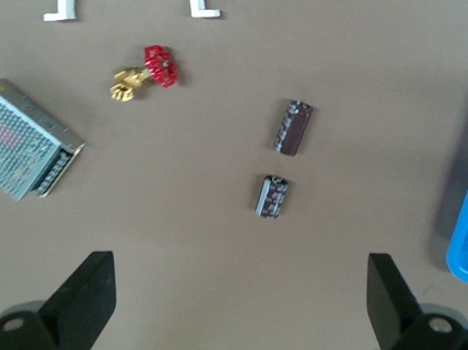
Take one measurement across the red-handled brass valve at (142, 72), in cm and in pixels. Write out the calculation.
Real span ≈ 6.9 cm
Endpoints: (116, 81), (172, 62)
Span in the image = √((172 − 116)² + (81 − 62)²) = 59 px
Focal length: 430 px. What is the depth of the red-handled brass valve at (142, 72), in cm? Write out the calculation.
Depth = focal length × real span / span in the image = 430 × 6.9 / 59 = 50.3 cm
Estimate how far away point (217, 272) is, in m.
0.575
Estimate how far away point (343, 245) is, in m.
0.557
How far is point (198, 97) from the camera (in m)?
0.524
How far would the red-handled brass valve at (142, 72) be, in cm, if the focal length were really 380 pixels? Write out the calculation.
Depth = focal length × real span / span in the image = 380 × 6.9 / 59 = 44.4 cm
